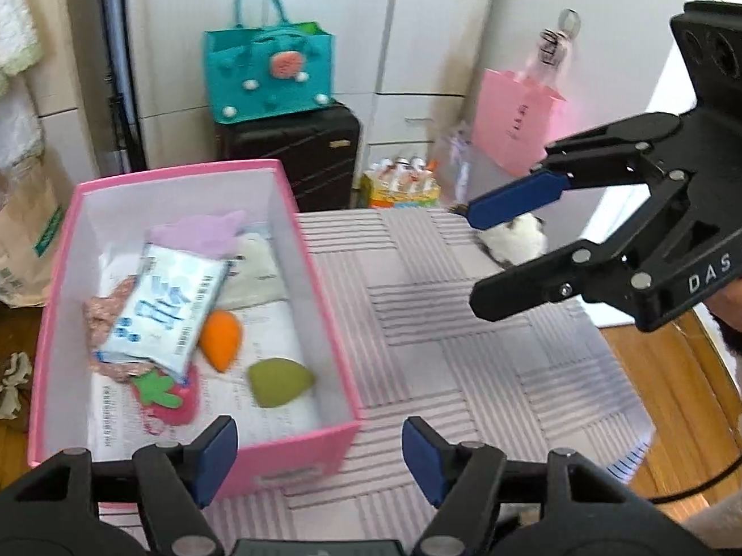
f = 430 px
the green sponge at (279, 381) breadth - 5.0 centimetres
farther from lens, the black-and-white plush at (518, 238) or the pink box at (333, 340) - The black-and-white plush
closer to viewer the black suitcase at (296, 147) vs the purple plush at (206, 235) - The purple plush
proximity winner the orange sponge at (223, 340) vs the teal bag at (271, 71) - The orange sponge
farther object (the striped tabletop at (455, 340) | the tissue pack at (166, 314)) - The striped tabletop
